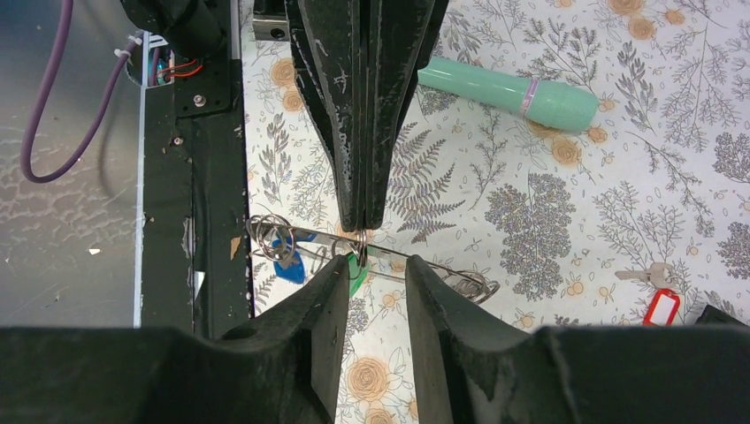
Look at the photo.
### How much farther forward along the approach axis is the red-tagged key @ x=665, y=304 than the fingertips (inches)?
3.3 in

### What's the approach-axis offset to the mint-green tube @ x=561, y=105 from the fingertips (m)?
0.244 m

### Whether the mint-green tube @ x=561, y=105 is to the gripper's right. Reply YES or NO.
YES

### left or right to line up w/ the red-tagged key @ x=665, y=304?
Right

